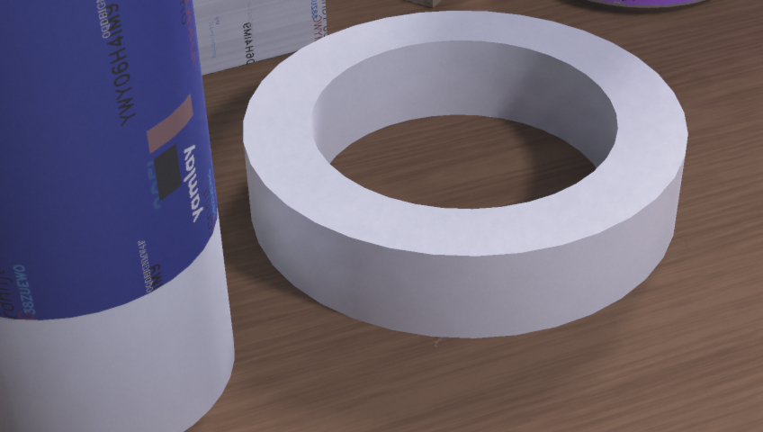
**How far is pixel 294,216 from me, looking through this camera?
A. 167 mm
B. 54 mm
C. 95 mm
D. 295 mm**
D. 295 mm

**Of pixel 116,166 and pixel 126,429, which is a longer way from the camera?
A. pixel 126,429
B. pixel 116,166**
A. pixel 126,429

**From this vantage point, how far off is pixel 2,177?
A. 222 mm
B. 808 mm
C. 342 mm
D. 526 mm**
A. 222 mm

